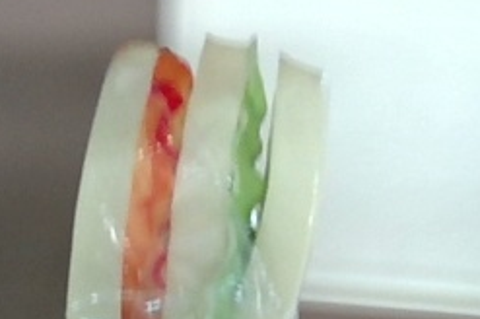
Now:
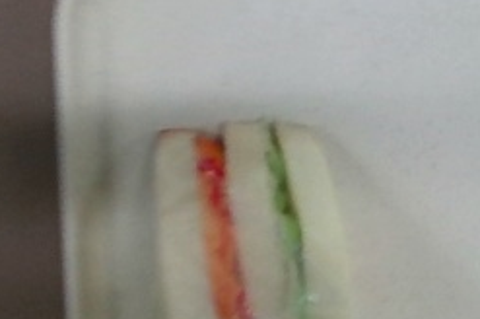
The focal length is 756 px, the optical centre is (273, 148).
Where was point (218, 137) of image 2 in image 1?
moved
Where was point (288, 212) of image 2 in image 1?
moved
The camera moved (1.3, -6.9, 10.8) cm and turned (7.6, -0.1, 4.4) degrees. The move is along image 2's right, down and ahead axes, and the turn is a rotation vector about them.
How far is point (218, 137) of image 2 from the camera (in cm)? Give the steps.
In image 1: it moved, so can't triangulate
Depth by eye ≈ 22.2 cm
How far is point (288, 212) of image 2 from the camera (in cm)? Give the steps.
In image 1: it moved, so can't triangulate
Depth by eye ≈ 19.7 cm
